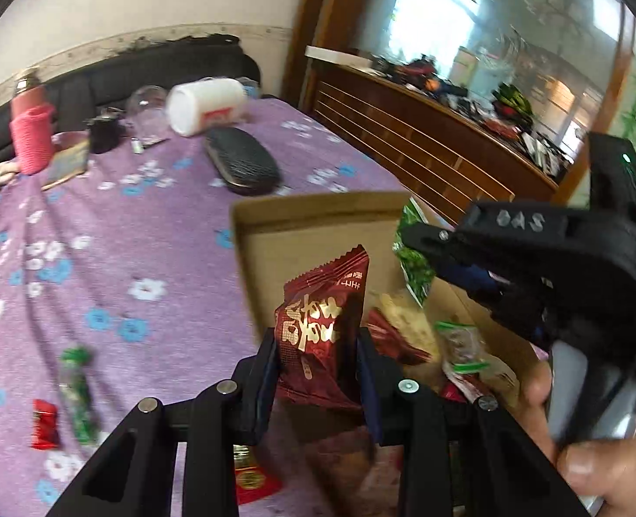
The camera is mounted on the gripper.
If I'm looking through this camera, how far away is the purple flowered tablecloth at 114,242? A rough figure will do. 20 cm
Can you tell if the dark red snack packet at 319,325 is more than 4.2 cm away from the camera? yes
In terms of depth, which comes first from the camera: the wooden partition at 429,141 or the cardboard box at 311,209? the cardboard box
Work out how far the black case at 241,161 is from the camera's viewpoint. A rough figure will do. 27 cm
